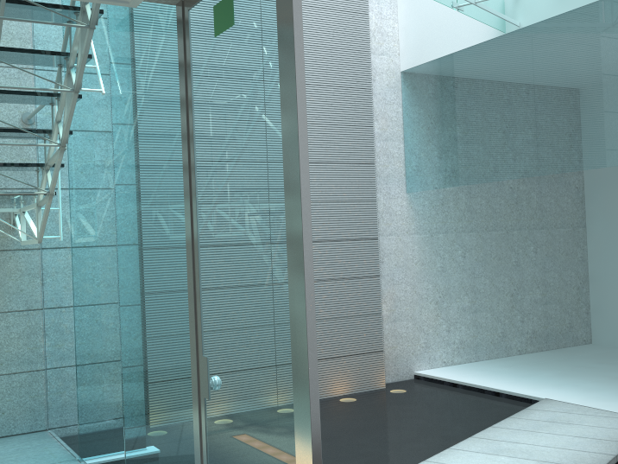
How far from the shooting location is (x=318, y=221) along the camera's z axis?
19.9 ft

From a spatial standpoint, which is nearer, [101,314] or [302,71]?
[302,71]

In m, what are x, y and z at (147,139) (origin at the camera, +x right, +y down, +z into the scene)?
(-0.65, -0.37, 3.12)

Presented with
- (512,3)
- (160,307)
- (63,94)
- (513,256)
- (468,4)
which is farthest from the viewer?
(513,256)

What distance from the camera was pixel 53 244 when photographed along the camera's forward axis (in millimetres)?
4826

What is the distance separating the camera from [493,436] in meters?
4.42

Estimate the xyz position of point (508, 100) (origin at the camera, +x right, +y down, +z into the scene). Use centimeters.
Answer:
(147, -97, 558)

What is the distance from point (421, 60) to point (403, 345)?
2.46 meters

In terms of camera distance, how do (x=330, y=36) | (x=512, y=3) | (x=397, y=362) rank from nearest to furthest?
(x=512, y=3), (x=330, y=36), (x=397, y=362)

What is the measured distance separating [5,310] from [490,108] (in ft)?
12.2

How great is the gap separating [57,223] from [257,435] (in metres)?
2.86

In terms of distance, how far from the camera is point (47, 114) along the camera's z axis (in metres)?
4.84

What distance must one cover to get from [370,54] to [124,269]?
150 inches

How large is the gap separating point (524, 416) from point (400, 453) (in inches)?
38.8

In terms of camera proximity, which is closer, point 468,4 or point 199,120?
point 199,120

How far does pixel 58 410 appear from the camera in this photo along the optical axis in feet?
15.9

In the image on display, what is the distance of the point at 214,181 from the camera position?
250cm

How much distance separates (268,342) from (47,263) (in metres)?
3.24

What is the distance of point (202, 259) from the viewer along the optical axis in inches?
103

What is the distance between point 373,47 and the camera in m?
6.60

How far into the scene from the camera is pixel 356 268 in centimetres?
622

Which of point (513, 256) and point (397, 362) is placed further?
point (513, 256)

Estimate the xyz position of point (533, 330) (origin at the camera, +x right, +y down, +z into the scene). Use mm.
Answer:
(2203, 964, 7421)
